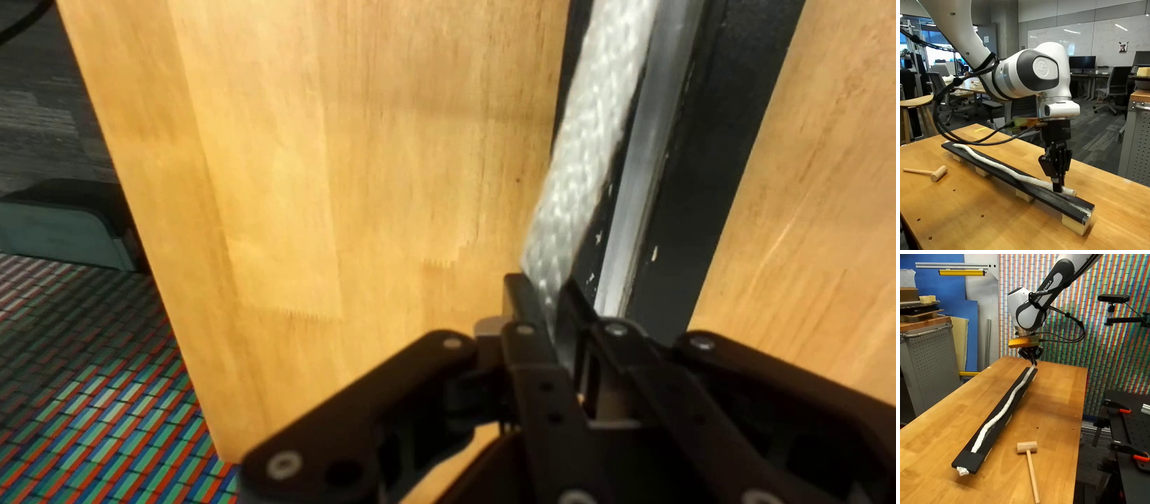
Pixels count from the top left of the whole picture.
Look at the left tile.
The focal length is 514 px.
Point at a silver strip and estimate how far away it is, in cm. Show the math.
Pixel: (651, 145)
Endpoints: (626, 150), (665, 160)
Apparent size = sqrt((665 - 626)^2 + (160 - 150)^2) = 40 px
True size ≈ 1.4 cm
Distance from the camera = focal length * true size / apparent size = 514 * 1.4 / 40 = 18.0 cm
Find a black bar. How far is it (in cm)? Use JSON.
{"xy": [722, 133], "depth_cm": 17.4}
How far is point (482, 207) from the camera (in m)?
0.275
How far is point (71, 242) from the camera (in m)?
1.237
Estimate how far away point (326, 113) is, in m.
0.265
